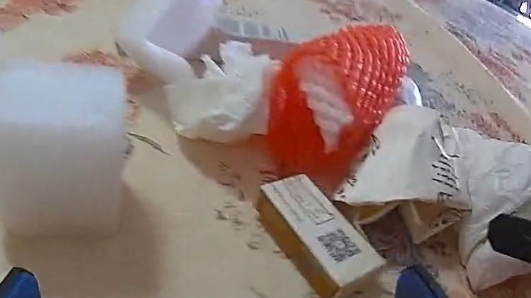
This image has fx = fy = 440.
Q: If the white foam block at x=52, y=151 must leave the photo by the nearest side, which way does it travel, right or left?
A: left
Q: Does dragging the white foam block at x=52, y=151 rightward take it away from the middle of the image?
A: no
